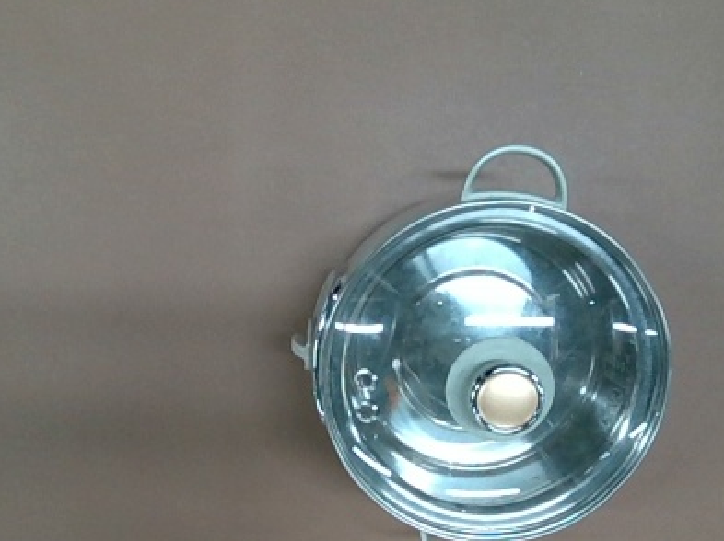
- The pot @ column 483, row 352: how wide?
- Approximately 24.4 cm
